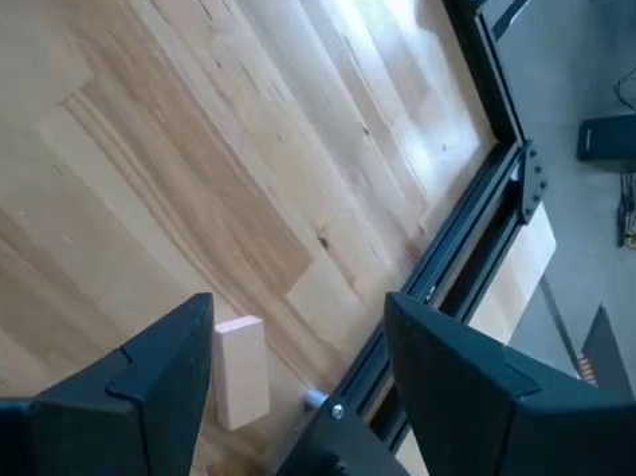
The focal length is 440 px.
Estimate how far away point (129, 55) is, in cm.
22.2
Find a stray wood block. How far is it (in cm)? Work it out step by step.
Pixel: (238, 372)
Edges: (237, 317), (242, 425)
Apparent size = √((242 - 237)² + (425 - 317)²) = 108 px
Physical size ≈ 6.5 cm
Distance from the camera = focal length · physical size / apparent size = 440 · 6.5 / 108 = 26.5 cm
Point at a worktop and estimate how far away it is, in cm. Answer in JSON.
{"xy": [94, 195], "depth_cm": 21.8}
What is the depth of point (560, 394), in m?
0.060
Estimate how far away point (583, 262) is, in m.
2.744
